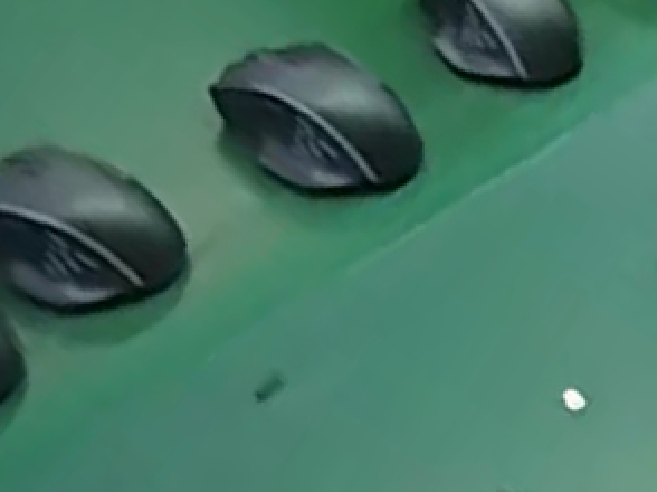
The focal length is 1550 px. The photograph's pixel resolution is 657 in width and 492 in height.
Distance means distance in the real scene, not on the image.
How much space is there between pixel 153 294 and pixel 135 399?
0.066 meters

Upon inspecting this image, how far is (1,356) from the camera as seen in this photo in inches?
26.20

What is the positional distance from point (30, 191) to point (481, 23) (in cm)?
25.6

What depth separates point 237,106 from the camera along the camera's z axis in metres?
0.764

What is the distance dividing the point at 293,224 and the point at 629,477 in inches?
8.13

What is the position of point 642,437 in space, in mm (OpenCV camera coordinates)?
(119, 72, 596)

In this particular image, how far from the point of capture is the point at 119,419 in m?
0.630

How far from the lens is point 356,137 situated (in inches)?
28.99

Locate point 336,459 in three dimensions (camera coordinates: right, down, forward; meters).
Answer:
(0.003, 0.084, 0.623)

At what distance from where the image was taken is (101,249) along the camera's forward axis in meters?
0.690

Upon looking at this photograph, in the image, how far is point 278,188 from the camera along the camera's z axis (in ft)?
2.389

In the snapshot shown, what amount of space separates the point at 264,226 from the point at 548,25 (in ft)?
0.660

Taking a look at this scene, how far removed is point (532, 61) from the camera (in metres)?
0.800

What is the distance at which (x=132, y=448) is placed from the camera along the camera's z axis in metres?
0.619

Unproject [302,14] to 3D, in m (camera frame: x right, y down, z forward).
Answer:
(-0.018, -0.163, 1.085)

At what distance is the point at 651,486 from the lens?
57.3 centimetres

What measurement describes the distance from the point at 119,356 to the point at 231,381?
5.2cm
